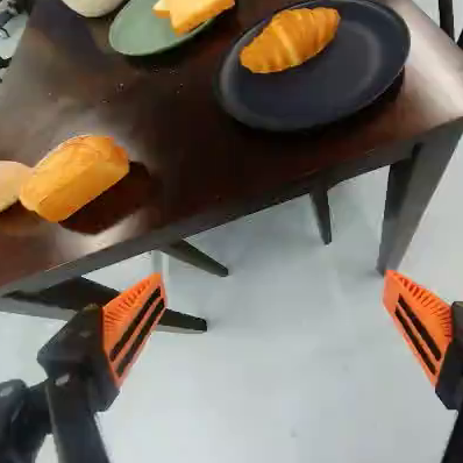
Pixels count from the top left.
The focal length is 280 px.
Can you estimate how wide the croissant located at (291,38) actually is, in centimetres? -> approx. 6.9 cm
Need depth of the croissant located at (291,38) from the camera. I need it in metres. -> approx. 0.357 m
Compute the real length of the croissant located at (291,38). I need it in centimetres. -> approx. 11.9 cm
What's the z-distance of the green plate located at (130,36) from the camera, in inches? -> approx. 21.0 in
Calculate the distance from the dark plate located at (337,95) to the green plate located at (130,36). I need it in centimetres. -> approx. 45.7 cm
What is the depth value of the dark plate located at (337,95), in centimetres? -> approx. 33.3 cm
